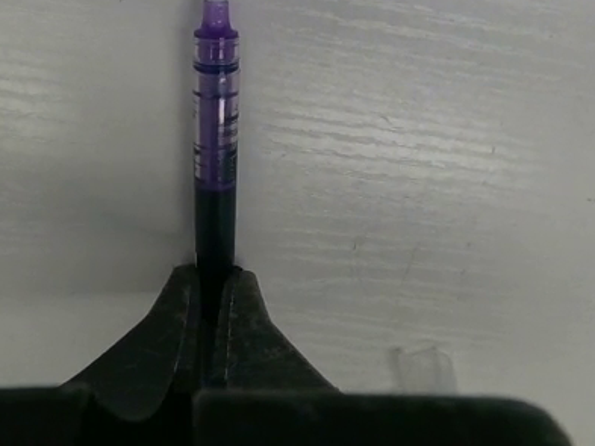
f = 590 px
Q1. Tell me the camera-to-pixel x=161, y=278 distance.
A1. around 144 millimetres

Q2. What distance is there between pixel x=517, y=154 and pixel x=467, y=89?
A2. around 23 millimetres

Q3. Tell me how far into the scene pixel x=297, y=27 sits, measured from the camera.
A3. around 120 millimetres

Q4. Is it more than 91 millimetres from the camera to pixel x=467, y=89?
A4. yes

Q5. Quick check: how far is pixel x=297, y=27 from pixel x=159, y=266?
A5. around 64 millimetres

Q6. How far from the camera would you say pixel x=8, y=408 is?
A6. around 32 millimetres

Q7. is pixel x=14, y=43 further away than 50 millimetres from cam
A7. yes

